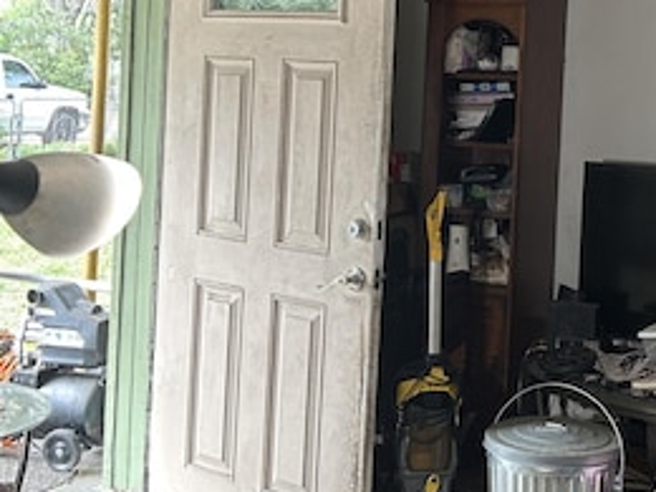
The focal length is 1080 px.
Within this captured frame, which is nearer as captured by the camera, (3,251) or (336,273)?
(336,273)

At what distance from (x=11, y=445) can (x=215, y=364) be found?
128 centimetres

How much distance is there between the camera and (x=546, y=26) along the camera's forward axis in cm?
403

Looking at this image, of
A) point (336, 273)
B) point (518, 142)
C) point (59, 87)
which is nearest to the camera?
point (336, 273)

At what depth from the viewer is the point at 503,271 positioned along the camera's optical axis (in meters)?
3.98

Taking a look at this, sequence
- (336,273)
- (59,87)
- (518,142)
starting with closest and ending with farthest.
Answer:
(336,273), (518,142), (59,87)

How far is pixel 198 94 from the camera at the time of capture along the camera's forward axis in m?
3.52

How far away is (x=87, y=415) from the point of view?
4.24m

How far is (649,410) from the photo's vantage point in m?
3.37

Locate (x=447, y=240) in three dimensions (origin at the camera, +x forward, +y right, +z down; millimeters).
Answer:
(3917, 435, -19)

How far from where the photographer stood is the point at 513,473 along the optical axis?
10.2ft

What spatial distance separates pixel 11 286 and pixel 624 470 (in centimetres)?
364

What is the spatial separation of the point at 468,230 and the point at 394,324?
0.43m

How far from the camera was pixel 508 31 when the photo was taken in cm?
400

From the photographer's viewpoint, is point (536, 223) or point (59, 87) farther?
point (59, 87)

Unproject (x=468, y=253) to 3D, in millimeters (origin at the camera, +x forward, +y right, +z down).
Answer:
(3976, 516, 27)

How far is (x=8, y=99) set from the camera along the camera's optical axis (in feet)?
18.6

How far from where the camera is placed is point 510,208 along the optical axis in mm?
3920

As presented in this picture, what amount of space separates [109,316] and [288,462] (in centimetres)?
99

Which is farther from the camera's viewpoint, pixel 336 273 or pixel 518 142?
pixel 518 142

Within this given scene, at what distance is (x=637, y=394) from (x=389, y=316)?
912 millimetres

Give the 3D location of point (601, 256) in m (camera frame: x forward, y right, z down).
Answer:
(3.97, 1.02, 0.04)

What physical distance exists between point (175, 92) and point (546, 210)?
1.53 m
